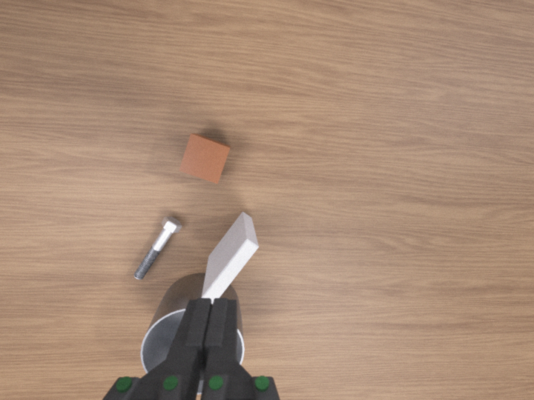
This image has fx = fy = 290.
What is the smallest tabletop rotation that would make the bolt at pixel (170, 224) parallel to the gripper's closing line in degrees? 57
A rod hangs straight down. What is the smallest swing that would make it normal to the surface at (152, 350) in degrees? 89
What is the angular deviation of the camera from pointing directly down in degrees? 15
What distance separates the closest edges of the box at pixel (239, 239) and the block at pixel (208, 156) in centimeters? 3
